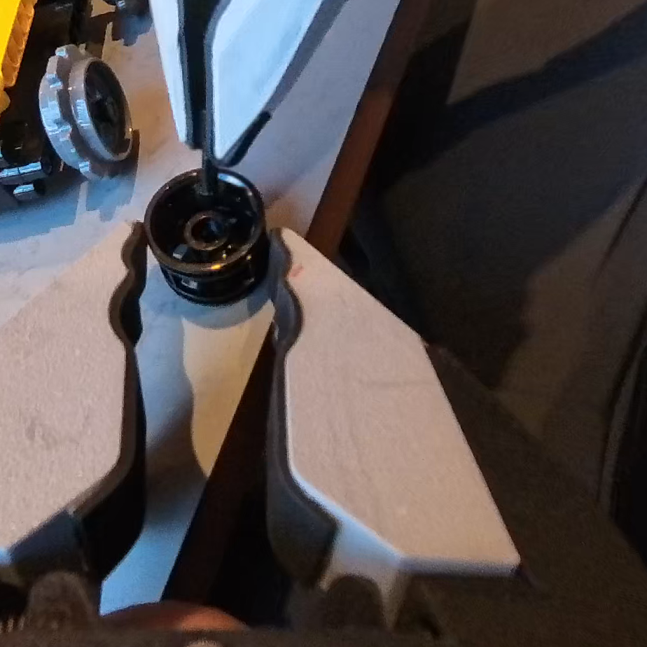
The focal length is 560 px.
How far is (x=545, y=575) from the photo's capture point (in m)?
0.07

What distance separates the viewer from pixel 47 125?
0.474 feet

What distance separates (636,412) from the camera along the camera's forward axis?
0.676 feet

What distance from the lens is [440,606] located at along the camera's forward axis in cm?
6.5

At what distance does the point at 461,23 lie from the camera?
289mm
